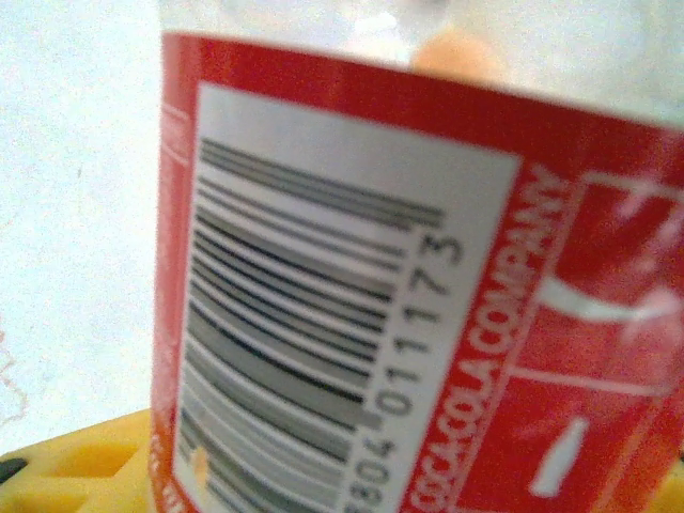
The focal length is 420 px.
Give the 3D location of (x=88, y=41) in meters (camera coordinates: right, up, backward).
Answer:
(-0.121, 0.102, -0.198)

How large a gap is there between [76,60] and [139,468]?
0.209 m

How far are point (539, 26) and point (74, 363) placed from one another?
0.287 metres

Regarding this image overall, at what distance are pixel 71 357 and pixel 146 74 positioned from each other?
147 millimetres

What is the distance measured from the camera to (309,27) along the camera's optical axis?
0.201 meters

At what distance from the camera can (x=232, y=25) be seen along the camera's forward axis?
200mm

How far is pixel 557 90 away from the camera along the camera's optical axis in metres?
0.206

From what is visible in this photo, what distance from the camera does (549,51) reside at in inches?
8.03

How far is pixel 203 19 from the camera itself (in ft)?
0.652

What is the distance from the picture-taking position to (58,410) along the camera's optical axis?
8.45 inches

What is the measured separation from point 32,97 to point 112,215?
0.067 metres

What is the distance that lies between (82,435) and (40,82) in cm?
20.0

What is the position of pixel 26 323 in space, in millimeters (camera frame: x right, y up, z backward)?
(-160, -34, -210)

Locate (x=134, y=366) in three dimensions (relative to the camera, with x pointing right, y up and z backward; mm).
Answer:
(-106, -56, -213)

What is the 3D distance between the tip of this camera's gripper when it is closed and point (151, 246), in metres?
0.155

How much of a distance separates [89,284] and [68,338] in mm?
30

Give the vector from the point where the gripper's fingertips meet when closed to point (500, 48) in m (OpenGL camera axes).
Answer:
(0.075, 0.136, -0.110)

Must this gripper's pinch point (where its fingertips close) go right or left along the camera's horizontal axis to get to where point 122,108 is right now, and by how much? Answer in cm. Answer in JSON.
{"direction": "left", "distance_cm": 10.8}

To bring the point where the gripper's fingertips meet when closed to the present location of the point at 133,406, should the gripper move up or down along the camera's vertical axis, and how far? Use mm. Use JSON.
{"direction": "down", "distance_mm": 43}

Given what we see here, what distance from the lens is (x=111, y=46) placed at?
19.9cm

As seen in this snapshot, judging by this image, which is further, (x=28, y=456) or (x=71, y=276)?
(x=71, y=276)

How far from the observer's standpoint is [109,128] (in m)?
0.202

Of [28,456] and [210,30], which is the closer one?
[28,456]

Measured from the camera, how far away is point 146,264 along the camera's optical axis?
0.209 meters
